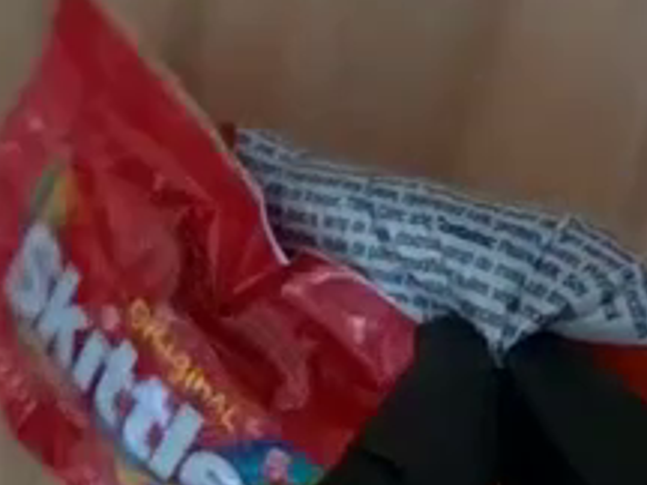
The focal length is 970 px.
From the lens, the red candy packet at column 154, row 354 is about 124 millimetres away.
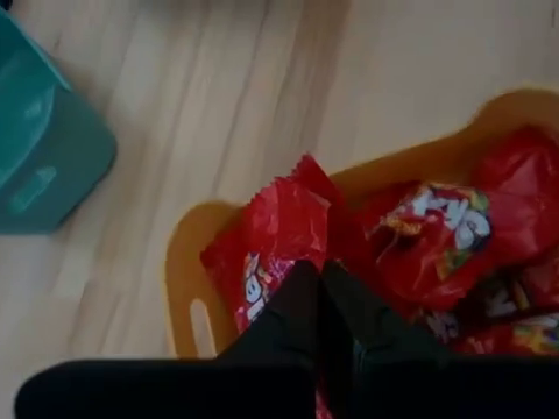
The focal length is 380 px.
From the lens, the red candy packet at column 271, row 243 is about 123 millimetres away.
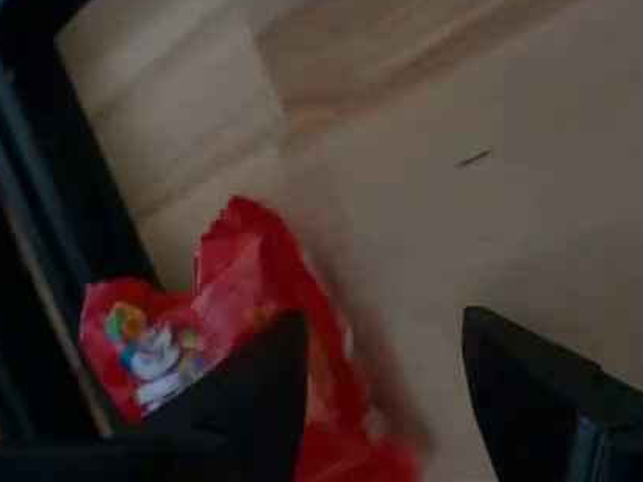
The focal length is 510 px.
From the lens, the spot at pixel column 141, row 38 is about 136 millimetres away.
